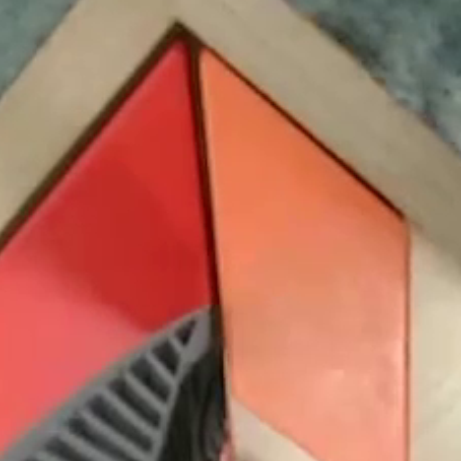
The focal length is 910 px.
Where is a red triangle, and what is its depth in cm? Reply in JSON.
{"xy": [106, 262], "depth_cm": 11.8}
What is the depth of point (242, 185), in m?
0.114
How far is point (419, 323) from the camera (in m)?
0.130
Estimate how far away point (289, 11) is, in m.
0.107
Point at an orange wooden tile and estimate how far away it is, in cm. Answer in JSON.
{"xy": [313, 248], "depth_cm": 11.8}
